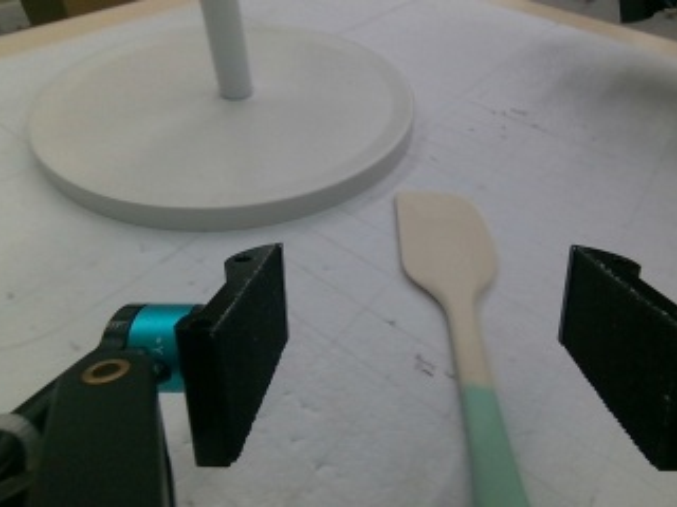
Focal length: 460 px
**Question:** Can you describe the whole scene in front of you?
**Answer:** I'm looking across a pale, scuffed tabletop with a two-tone spatula lying on it, between my two black gripper fingers. Behind it stands a round, light-coloured base with a pole rising from it. A turquoise cylindrical part is visible beside the left finger.

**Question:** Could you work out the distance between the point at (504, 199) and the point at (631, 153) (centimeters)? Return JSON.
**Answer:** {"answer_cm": 10.3}

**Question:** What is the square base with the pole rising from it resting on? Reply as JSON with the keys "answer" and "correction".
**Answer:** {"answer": "a pale tabletop", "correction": "the base is round, not square"}

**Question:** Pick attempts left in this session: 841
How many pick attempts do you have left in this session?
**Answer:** 841 pick attempts

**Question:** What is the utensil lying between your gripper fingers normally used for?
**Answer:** It is normally used for mixing, spreading and scraping food from bowls.

